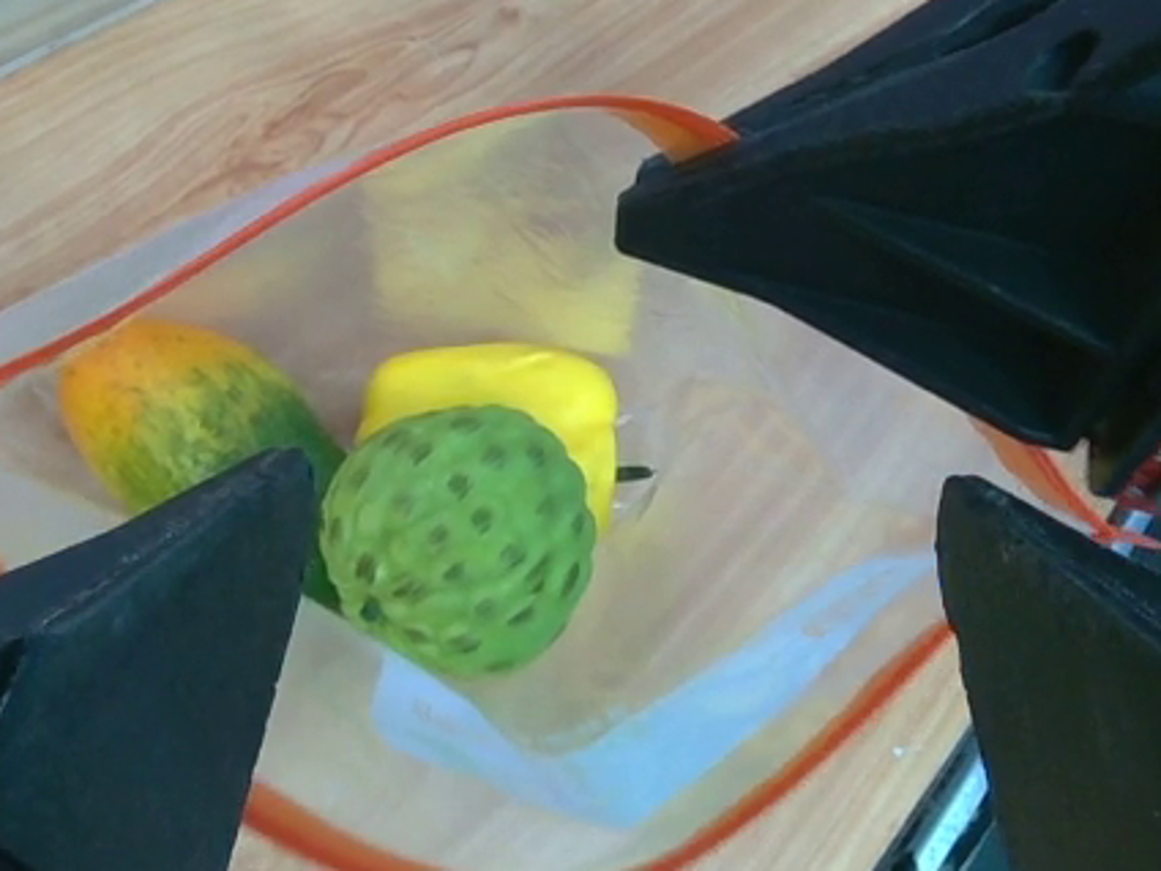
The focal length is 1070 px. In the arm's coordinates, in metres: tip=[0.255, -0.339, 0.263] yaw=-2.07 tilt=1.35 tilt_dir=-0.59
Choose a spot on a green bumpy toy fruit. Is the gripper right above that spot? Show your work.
Green bumpy toy fruit: pixel (460, 531)
Spot straight below the gripper: (358, 713)
Error right in the image ≈ 0.006 m
Error up in the image ≈ 0.034 m
Image right, in the arm's axes = (cos(yaw), sin(yaw)) = (cos(-2.07), sin(-2.07)) = (-0.479, -0.878)
Image up, in the arm's axes = (-sin(yaw), cos(yaw)) = (0.878, -0.479)
Move = error right × image right + error up × image up = 0.006 × (-0.479, -0.878) + 0.034 × (0.878, -0.479) = (0.027, -0.022) m
Goal = tip + move = (0.255, -0.339) + (0.027, -0.022) = (0.282, -0.361) m
Length of the move = √(0.027² + (-0.022)²) = 0.035 m
Lined up (within 0.02 m)? 0.035 ≥ 0.02, so no
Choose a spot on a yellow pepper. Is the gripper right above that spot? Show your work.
Yellow pepper: pixel (564, 389)
Spot straight below the gripper: (358, 713)
Error right in the image ≈ 0.040 m
Error up in the image ≈ 0.091 m
Image right, in the arm's axes = (cos(yaw), sin(yaw)) = (cos(-2.07), sin(-2.07)) = (-0.479, -0.878)
Image up, in the arm's axes = (-sin(yaw), cos(yaw)) = (0.878, -0.479)
Move = error right × image right + error up × image up = 0.040 × (-0.479, -0.878) + 0.091 × (0.878, -0.479) = (0.061, -0.079) m
Goal = tip + move = (0.255, -0.339) + (0.061, -0.079) = (0.316, -0.418) m
Length of the move = √(0.061² + (-0.079)²) = 0.100 m
Lined up (within 0.02 m)? 0.100 ≥ 0.02, so no
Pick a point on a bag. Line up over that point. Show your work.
Bag: pixel (758, 607)
Spot straight below the gripper: (358, 713)
Error right in the image ≈ 0.153 m
Error up in the image ≈ 0.052 m
Image right, in the arm's axes = (cos(yaw), sin(yaw)) = (cos(-2.07), sin(-2.07)) = (-0.479, -0.878)
Image up, in the arm's axes = (-sin(yaw), cos(yaw)) = (0.878, -0.479)
Move = error right × image right + error up × image up = 0.153 × (-0.479, -0.878) + 0.052 × (0.878, -0.479) = (-0.028, -0.159) m
Goal = tip + move = (0.255, -0.339) + (-0.028, -0.159) = (0.227, -0.498) m
Length of the move = √((-0.028)² + (-0.159)²) = 0.161 m
Lined up before moving (within 0.02 m)? 0.161 ≥ 0.02, so no
